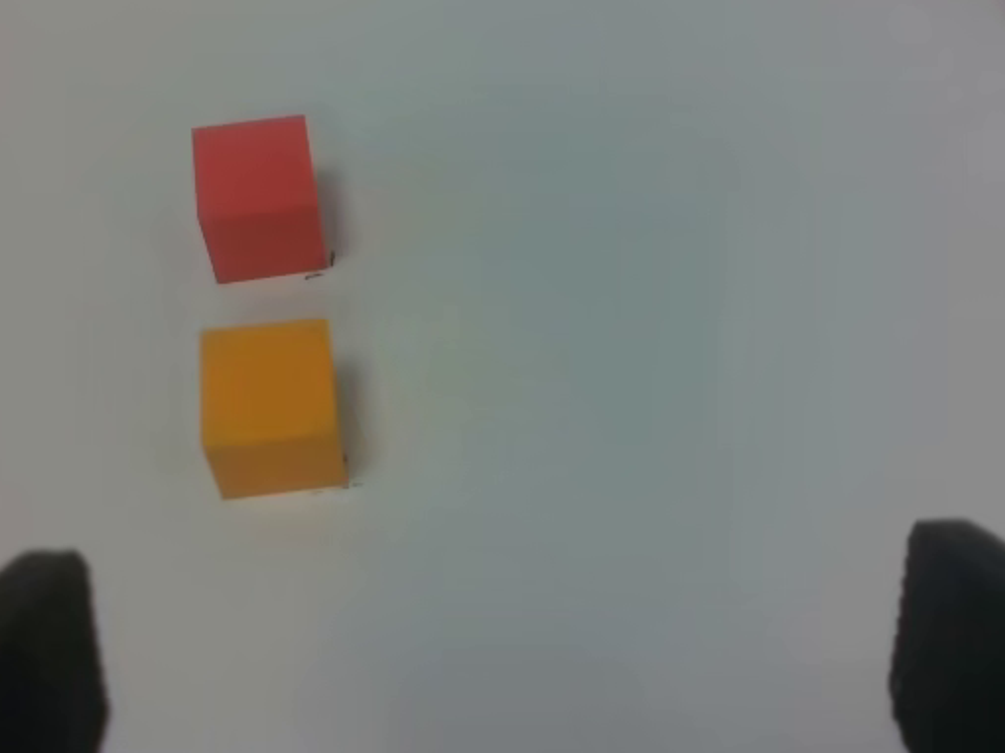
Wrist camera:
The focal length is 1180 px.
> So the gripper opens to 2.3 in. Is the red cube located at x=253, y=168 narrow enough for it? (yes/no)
yes
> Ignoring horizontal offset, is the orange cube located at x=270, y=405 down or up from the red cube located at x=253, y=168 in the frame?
down
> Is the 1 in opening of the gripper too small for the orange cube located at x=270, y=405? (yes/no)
yes
